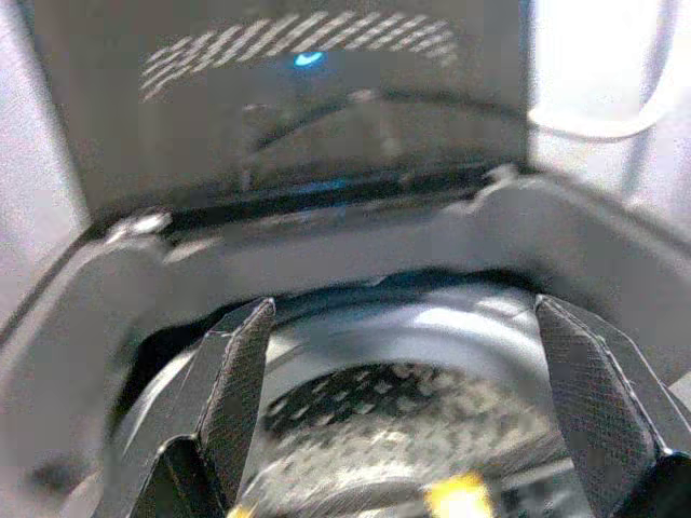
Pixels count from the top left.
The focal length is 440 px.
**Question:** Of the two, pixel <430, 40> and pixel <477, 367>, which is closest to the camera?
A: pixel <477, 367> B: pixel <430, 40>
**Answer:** B: pixel <430, 40>

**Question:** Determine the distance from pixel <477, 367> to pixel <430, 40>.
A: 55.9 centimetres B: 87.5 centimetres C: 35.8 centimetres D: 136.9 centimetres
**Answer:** C: 35.8 centimetres

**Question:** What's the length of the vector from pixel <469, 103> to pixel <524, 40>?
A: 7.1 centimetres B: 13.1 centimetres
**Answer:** A: 7.1 centimetres

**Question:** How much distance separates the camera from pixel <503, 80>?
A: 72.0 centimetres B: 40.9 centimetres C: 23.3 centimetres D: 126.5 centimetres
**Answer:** B: 40.9 centimetres

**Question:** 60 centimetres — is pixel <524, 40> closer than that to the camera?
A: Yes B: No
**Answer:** A: Yes

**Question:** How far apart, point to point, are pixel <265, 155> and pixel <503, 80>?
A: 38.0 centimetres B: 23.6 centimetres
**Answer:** B: 23.6 centimetres

